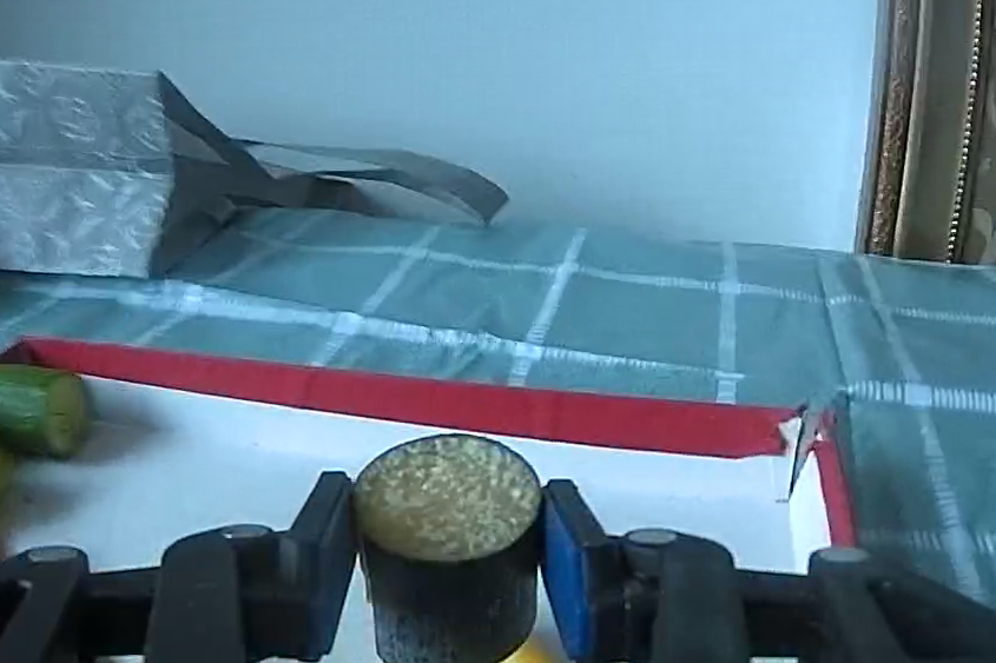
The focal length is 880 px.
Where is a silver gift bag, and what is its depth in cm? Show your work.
Location: (15, 161)
Edges: (150, 274), (169, 81)
Span in the image = sqrt((169 - 150)^2 + (274 - 81)^2) = 194 px
True span ≈ 10.6 cm
Distance from the camera = focal length * true span / span in the image = 880 * 10.6 / 194 = 48.1 cm
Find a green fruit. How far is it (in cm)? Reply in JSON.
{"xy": [35, 412], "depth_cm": 30.6}
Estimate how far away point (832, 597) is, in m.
0.08
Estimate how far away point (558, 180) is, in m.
0.71
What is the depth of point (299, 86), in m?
0.75
